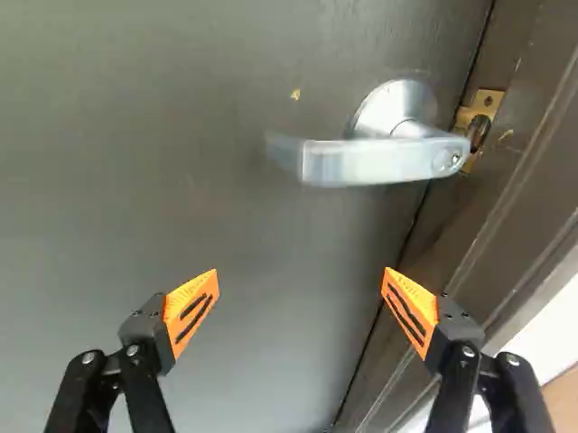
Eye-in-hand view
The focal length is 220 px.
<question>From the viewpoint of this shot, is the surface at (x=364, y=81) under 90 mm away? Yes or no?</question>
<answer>No</answer>
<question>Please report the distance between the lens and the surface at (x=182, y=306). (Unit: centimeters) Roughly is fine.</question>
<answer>Estimated at 13 cm.</answer>
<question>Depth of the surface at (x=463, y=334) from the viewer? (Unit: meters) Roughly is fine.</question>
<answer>It's about 0.11 m away.</answer>
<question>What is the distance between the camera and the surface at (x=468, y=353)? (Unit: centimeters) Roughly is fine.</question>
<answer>That's 10 cm.</answer>
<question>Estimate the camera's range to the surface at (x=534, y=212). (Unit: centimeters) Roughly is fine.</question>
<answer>I'd say 16 cm.</answer>
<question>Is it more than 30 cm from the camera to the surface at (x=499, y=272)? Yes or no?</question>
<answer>No</answer>
